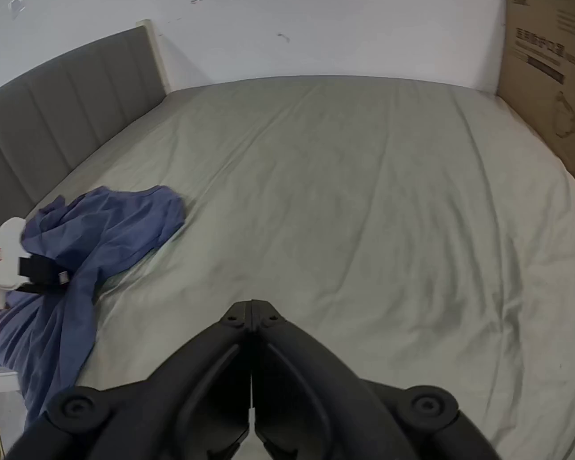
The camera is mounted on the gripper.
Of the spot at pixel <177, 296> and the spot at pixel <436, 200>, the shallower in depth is the spot at pixel <177, 296>.
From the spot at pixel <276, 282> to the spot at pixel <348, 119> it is 45.5cm.
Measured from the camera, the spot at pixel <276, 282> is 30.4cm away.
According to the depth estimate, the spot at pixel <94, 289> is 29.4cm from the camera.
